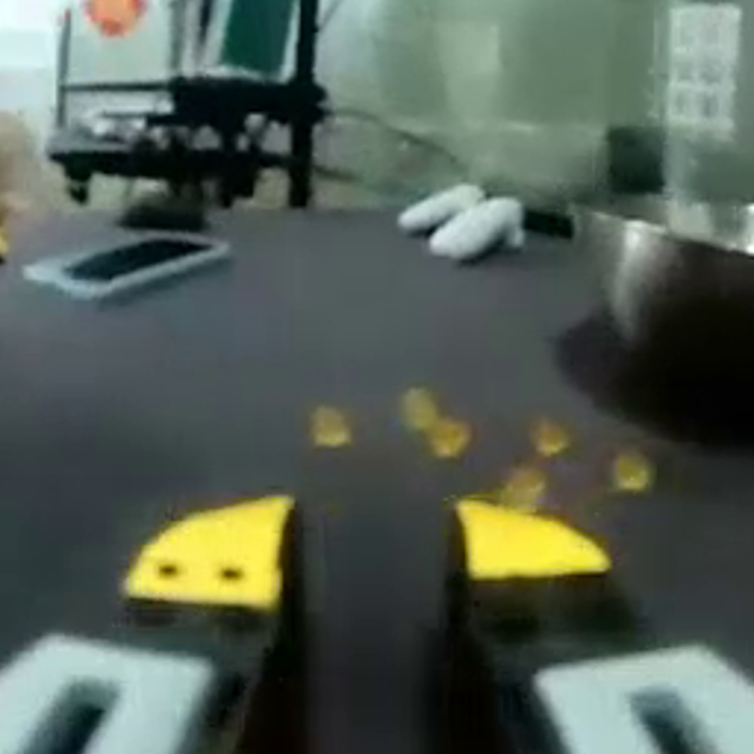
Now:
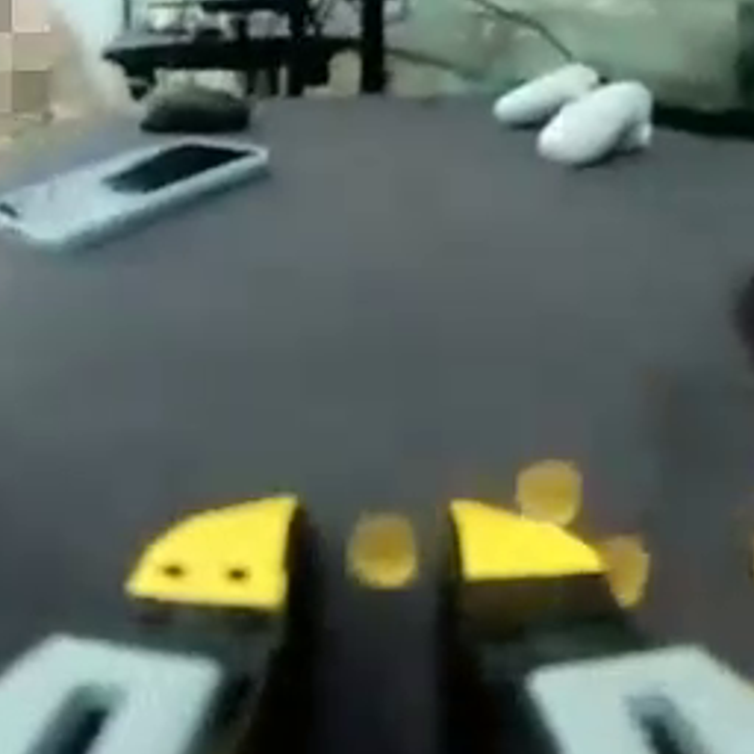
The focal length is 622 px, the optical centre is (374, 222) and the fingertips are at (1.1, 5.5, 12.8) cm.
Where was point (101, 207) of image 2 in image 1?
[96, 282]
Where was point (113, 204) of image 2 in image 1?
[105, 281]
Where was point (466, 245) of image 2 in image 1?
[370, 311]
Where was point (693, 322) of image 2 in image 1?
[532, 363]
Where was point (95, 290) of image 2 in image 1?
[97, 347]
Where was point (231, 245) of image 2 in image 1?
[198, 319]
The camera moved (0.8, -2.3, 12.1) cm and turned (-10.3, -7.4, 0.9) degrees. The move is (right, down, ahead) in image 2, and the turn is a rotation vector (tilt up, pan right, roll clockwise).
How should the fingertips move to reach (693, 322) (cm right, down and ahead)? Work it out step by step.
Match in image 1: (532, 363)
Lens distortion: too large to triangulate
Depth by eye ~ 20.8 cm
Right of the camera ~ 11.9 cm
Down from the camera ~ 3.7 cm
From the fingertips = (right, down, depth) - fingertips = (11.9, 3.7, 20.8) - (1.1, 5.5, 12.8) = (10.8, -1.8, 8.0) cm
Would closing now pinch that exact spot? no
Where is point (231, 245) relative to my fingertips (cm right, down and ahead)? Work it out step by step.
Match in image 1: (198, 319)
Lens distortion: too large to triangulate
Depth by eye ~ 26.8 cm
Right of the camera = (x - centre x) * depth / focal length = (231 - 374) * 26.8 / 622 = -6.2 cm
Down from the camera = (y - centre y) * depth / focal length = (245 - 222) * 26.8 / 622 = 1.0 cm
From the fingertips = (right, down, depth) - fingertips = (-6.2, 1.0, 26.8) - (1.1, 5.5, 12.8) = (-7.3, -4.5, 14.0) cm
Would closing now pinch that exact spot? no
